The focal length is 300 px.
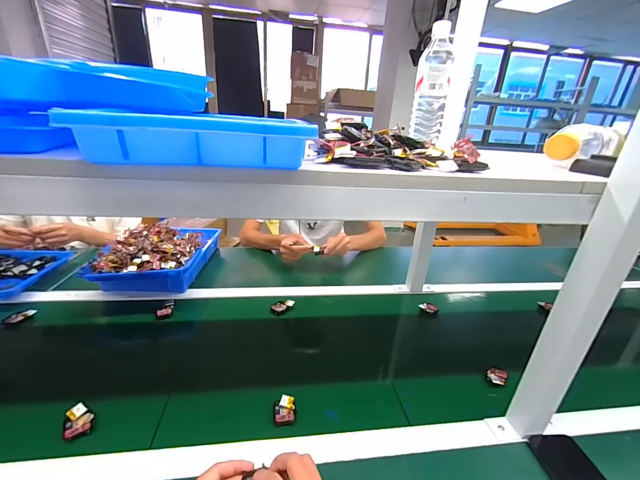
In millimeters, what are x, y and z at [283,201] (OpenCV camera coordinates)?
(-44, -47, 359)

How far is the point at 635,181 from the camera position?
1.079ft

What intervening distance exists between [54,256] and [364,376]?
41.54 inches

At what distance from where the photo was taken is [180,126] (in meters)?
0.258

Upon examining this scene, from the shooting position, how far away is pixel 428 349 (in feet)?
2.775

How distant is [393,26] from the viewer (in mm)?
2219

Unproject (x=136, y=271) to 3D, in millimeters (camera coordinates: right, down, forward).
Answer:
(-430, 75, 694)

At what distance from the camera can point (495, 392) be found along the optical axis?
0.565 metres

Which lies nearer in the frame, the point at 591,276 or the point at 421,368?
the point at 591,276

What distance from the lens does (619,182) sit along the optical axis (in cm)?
34.4

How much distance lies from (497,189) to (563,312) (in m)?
0.204

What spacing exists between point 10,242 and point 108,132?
94.2cm

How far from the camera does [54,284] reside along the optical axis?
0.786m

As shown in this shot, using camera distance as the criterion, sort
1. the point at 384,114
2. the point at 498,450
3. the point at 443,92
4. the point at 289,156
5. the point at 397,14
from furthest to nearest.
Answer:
the point at 384,114 > the point at 397,14 > the point at 443,92 > the point at 498,450 > the point at 289,156

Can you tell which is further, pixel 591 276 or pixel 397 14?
pixel 397 14

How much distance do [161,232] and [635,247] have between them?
97.0 centimetres

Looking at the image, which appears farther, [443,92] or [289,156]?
[443,92]

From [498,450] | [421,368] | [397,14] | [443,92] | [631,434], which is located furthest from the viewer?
[397,14]

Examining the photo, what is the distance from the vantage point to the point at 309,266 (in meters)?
1.066

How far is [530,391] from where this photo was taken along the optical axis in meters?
0.463

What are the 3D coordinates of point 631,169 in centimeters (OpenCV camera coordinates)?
(35.2, -7.9, 33.3)

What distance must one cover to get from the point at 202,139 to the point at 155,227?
2.239 ft

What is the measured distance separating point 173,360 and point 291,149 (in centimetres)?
66.6
